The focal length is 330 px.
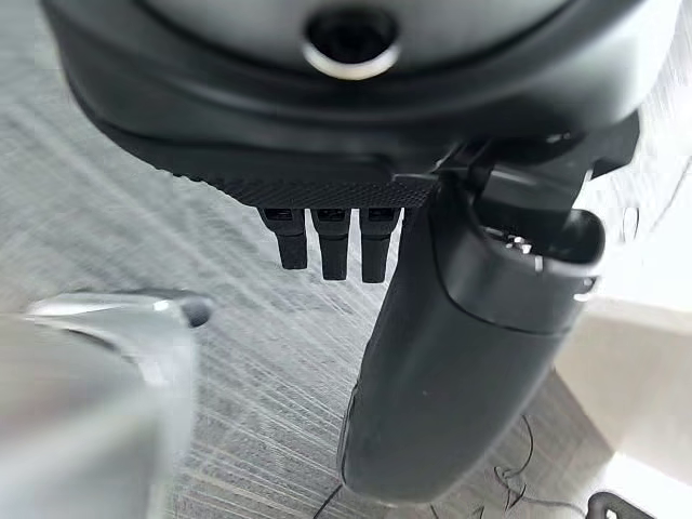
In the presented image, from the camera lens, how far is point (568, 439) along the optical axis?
3.616 feet

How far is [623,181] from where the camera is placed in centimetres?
108.6

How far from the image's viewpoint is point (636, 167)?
1.108 m

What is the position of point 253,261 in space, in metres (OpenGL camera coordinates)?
(-0.193, 0.020, -0.586)

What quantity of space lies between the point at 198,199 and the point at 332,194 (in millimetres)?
525

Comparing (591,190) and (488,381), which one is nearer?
(488,381)

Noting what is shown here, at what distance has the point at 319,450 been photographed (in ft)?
2.351

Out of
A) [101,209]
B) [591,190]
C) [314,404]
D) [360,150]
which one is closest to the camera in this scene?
[360,150]

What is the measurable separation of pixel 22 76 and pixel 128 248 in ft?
0.829

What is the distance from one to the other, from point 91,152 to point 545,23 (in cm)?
60.1

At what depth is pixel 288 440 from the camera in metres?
0.678

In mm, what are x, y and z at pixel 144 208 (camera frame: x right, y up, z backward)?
(-330, 97, -499)

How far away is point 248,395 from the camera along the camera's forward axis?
0.624 m

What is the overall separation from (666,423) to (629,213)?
0.702 metres

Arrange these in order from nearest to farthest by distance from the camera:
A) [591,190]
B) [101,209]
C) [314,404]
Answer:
[101,209] → [314,404] → [591,190]

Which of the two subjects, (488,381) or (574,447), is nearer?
(488,381)

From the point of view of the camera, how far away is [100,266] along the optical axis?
0.486m

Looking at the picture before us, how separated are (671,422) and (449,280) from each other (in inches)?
43.19

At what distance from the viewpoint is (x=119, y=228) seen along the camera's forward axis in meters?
0.489

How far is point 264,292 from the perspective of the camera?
60.5cm

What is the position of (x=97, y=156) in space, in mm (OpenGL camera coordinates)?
(-376, 165, -466)

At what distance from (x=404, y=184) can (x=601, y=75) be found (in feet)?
0.114
